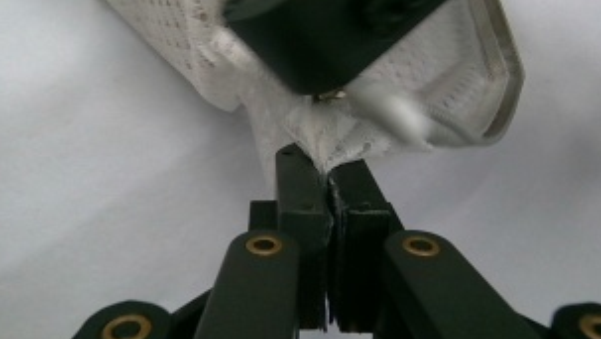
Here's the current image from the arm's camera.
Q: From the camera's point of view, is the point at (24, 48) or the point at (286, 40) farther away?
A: the point at (24, 48)
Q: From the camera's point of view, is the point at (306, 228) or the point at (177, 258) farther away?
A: the point at (177, 258)
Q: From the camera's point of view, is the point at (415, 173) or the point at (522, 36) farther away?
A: the point at (522, 36)
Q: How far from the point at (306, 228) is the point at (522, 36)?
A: 21.0 cm
